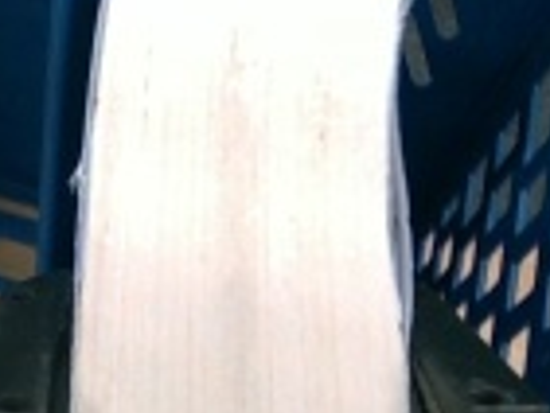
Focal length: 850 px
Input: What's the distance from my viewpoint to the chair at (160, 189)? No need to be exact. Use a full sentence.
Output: I can't tell, because I don't see any chair.
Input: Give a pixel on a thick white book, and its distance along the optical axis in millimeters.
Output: (247, 391), 81 mm
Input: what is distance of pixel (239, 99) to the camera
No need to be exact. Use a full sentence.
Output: By my estimate, pixel (239, 99) is 95 mm from the camera.
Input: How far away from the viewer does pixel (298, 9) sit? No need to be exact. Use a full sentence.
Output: Pixel (298, 9) lies at roughly 100 mm from the camera.
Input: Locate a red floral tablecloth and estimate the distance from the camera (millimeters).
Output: There isn't a red floral tablecloth in this view.
